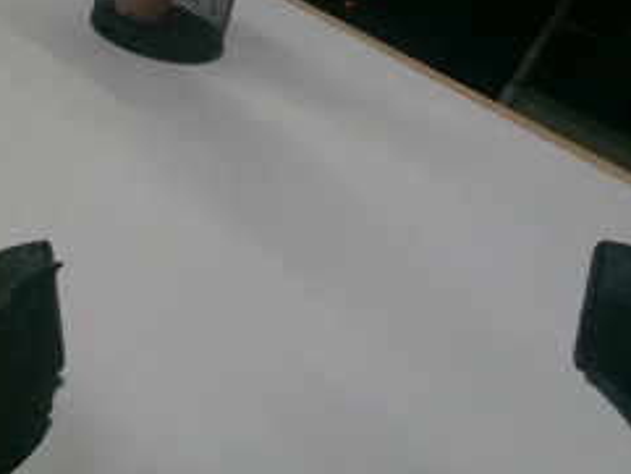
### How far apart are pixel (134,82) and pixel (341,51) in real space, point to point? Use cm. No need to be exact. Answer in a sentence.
In the real scene, pixel (134,82) and pixel (341,51) are separated by 20 centimetres, point to point.

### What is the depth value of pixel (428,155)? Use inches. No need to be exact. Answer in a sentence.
From where the picture was taken, pixel (428,155) is about 13 inches away.

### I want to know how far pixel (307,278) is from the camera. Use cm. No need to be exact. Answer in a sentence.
Measured from the camera, pixel (307,278) is 22 centimetres away.

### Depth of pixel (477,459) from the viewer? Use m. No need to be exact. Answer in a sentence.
Along the camera's viewing axis, pixel (477,459) is 0.18 metres out.

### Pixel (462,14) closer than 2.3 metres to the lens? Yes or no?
Yes

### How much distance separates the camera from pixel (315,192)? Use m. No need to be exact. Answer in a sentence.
Seen from the camera, pixel (315,192) lies at a depth of 0.27 metres.

